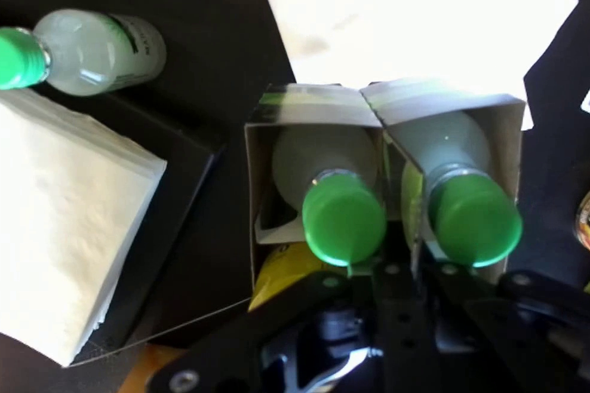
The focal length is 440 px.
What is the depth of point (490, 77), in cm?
34.9
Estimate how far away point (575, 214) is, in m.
0.397
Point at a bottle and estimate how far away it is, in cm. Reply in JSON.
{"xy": [91, 51], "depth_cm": 25.0}
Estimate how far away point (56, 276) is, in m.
0.316
